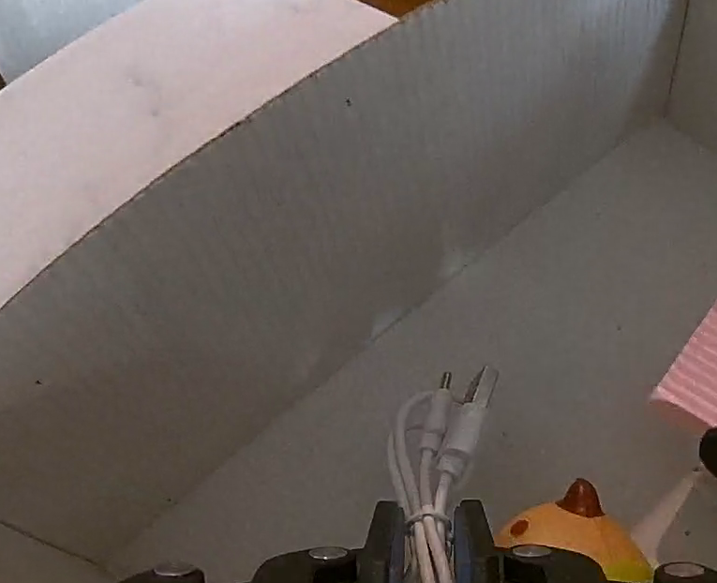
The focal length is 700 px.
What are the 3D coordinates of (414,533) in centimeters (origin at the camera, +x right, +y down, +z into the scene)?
(1.0, 4.4, 12.4)

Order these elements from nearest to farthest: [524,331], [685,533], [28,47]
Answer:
[685,533] < [524,331] < [28,47]

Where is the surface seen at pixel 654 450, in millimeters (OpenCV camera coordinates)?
(104, 55, 229)

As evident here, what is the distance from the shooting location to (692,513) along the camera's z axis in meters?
0.213

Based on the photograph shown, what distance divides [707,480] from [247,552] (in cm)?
16.3

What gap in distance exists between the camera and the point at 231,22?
1.133 ft

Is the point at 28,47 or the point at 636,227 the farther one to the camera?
the point at 28,47

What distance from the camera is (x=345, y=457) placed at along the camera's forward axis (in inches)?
9.74

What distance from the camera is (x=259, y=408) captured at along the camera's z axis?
245mm

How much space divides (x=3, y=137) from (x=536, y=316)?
28.0 cm

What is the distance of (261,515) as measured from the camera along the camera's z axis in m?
0.239

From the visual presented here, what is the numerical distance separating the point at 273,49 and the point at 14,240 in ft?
0.488

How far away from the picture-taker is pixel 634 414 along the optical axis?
0.238 metres

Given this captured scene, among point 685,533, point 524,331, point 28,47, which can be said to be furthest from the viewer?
point 28,47

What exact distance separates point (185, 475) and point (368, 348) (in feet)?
0.274

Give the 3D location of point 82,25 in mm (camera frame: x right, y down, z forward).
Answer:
(-426, -411, 974)

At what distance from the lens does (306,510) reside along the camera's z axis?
0.238 meters

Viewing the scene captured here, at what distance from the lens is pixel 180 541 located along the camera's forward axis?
23.8 centimetres

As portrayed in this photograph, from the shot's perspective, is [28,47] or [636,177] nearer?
[636,177]

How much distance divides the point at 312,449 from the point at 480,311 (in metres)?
0.084

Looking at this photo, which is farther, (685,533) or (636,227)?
(636,227)

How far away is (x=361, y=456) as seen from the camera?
9.70 inches

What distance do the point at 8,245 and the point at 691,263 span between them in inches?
11.44
